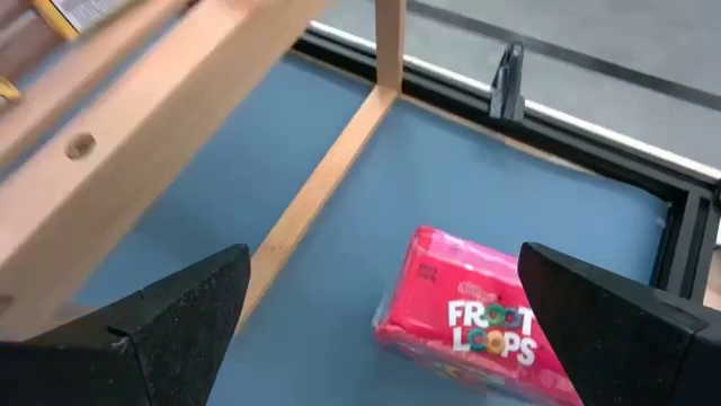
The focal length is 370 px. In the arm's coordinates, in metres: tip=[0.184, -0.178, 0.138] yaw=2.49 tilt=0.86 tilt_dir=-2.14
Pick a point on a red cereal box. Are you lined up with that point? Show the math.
Red cereal box: at (454, 319)
Spot straight below the gripper: (393, 288)
Offset right in the picture ~ 0.020 m
Offset up in the picture ~ -0.012 m
Picture right, in the arm's axes = (cos(yaw), sin(yaw)) = (cos(2.49), sin(2.49)) = (-0.795, 0.606)
Picture up, in the arm's axes = (-sin(yaw), cos(yaw)) = (-0.606, -0.795)
Move = offset right * picture right + offset up * picture up = 0.020 * (-0.795, 0.606) + (-0.012) * (-0.606, -0.795) = (-0.009, 0.022) m
Target = tip + move = (0.184, -0.178) + (-0.009, 0.022) = (0.175, -0.156) m
Length of the move = sqrt((-0.009)**2 + 0.022**2) = 0.024 m
Lined up (within 0.02 m)? 0.024 >= 0.02, so no
